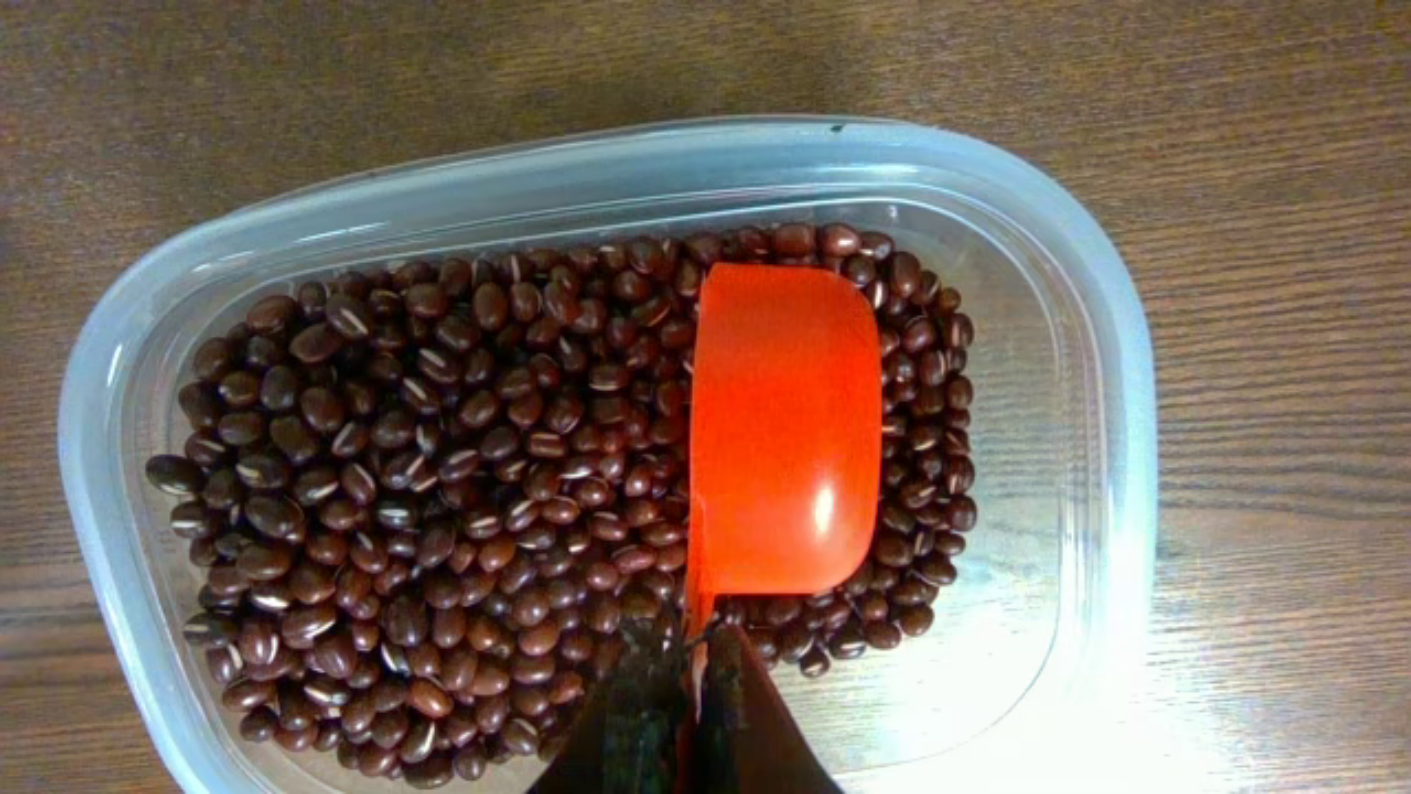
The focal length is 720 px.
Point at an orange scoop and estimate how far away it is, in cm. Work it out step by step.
Pixel: (785, 393)
Edge pixels: (781, 592), (790, 268)
Span in the image = √((790 − 781)² + (592 − 268)²) = 324 px
Real span ≈ 5.4 cm
Distance = focal length × real span / span in the image = 720 × 5.4 / 324 = 12.0 cm
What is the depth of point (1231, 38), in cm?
15.7
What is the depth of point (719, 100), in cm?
16.2
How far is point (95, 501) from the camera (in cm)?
10.6
